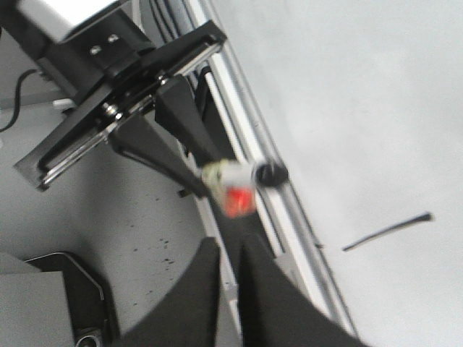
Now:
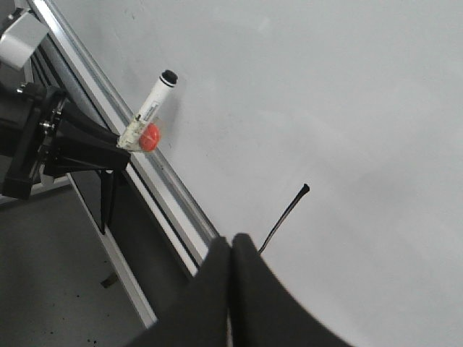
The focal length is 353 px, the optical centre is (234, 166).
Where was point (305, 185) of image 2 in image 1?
[428, 213]
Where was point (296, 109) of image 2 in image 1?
[448, 126]
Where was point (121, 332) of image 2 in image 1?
[189, 239]
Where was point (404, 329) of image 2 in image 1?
out of view
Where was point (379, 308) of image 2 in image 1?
out of view
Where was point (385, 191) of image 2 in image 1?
out of view
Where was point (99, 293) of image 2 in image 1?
[175, 201]
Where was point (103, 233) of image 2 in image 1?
[186, 157]
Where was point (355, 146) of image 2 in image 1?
out of view
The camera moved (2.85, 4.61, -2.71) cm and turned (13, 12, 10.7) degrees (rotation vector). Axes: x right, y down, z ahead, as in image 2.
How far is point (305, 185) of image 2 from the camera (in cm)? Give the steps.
In image 1: (428, 213)
Lens distortion: small
Without the rotation = (428, 213) rotated by (-13, -12, -10.7) degrees = (359, 261)
Parallax in y = 261 - 185 = 76 px
Pixels from centre = 261 - 166 = 95 px
Depth = (focal length * move down - pixels from centre * move ahead) / parallax = (353 * 4.61 - 95 * (-2.71)) / 76 = (1627.33 - (-257.45)) / 76 = 1884.78 / 76 = 24.8 cm
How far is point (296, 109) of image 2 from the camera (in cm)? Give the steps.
In image 1: (448, 126)
Lens distortion: small
Without the rotation = (448, 126) rotated by (-13, -12, -10.7) degrees = (353, 178)
Parallax in y = 178 - 109 = 69 px
Pixels from centre = 178 - 166 = 12 px
Depth = (focal length * move down - pixels from centre * move ahead) / parallax = (353 * 4.61 - 12 * (-2.71)) / 69 = (1627.33 - (-32.52)) / 69 = 1659.85 / 69 = 24.1 cm
